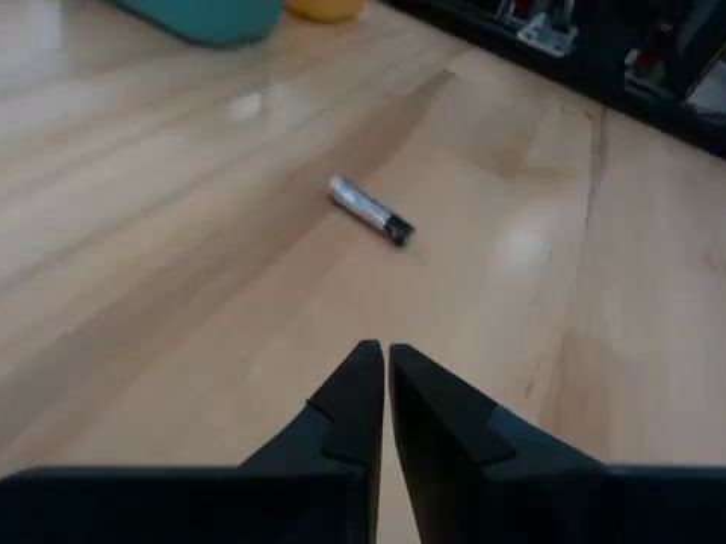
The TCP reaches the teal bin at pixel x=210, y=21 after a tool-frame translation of 8.7 cm to the left, 10.0 cm up and 23.1 cm forward.
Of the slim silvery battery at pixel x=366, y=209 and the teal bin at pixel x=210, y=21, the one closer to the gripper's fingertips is the slim silvery battery.
